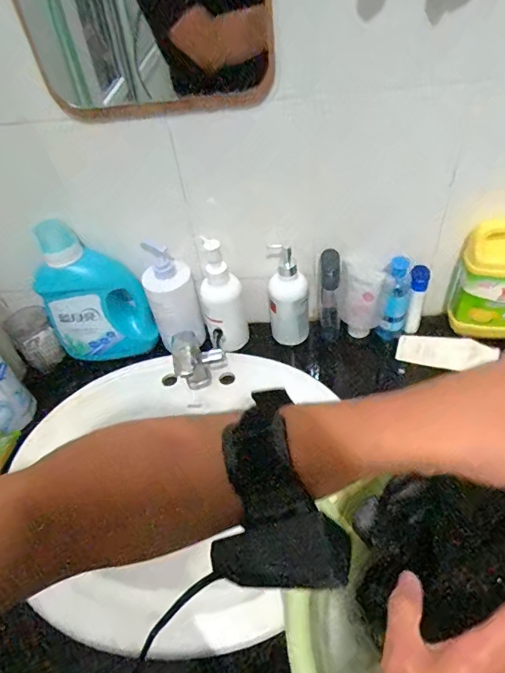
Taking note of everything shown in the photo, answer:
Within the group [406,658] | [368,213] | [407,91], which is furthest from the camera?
[368,213]

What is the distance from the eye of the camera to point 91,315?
774 millimetres

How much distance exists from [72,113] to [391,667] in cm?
67.5

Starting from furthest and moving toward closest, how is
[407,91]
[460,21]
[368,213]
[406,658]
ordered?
[368,213], [407,91], [460,21], [406,658]

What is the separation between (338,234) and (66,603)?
25.83 inches

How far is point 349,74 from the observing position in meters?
0.571

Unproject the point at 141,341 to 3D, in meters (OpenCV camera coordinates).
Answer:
(-0.207, 0.009, 0.859)

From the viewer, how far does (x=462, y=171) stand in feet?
2.188

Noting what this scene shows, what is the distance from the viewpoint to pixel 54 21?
92.7 centimetres

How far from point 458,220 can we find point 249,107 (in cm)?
36.3

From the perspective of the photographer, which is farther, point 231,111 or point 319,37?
point 231,111

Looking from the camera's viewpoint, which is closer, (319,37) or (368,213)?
(319,37)

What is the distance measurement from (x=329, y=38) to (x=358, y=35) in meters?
0.034

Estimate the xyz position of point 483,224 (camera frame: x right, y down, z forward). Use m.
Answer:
(0.343, -0.166, 0.681)

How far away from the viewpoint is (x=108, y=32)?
4.690 feet

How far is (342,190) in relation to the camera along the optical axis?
701 mm

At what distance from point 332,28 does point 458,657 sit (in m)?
0.603

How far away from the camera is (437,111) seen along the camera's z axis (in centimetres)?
60.8

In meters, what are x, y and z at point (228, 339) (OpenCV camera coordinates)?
(-0.041, 0.005, 0.801)

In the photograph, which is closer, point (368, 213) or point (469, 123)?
point (469, 123)

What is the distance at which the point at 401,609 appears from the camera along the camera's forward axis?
11.98 inches

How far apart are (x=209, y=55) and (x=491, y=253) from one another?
2.472ft

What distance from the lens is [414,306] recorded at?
783 mm
